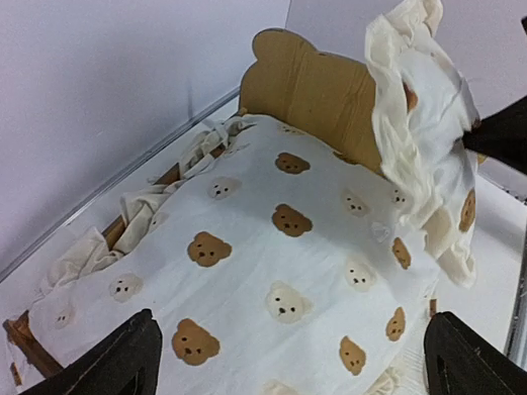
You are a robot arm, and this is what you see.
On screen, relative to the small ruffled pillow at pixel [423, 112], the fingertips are lower.
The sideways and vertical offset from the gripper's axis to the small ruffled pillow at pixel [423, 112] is 0.085 metres to the right and 0.023 metres up.
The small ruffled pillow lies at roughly 0.218 metres from the camera.
